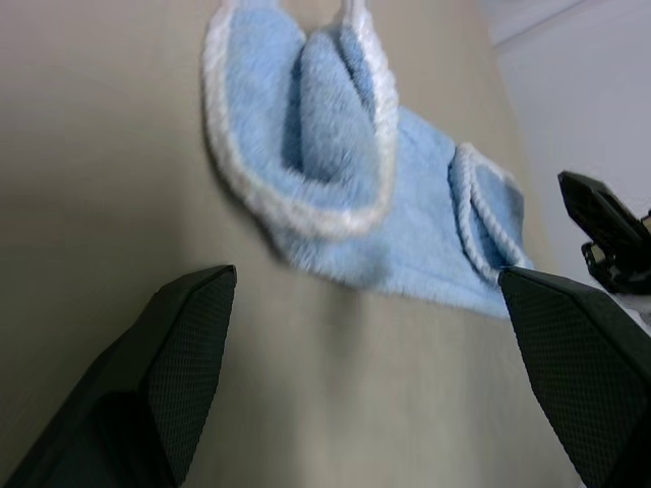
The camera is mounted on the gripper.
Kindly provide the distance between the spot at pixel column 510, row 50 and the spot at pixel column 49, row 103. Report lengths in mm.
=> 882 millimetres.
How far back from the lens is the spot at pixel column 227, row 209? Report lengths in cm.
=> 10.8 centimetres.
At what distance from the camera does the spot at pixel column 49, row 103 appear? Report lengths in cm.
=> 8.2 centimetres.
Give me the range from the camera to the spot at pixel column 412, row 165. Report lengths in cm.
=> 21.3 centimetres.
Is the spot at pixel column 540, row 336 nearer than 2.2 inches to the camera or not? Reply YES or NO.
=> NO.
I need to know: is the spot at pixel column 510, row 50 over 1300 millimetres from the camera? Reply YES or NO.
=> NO.
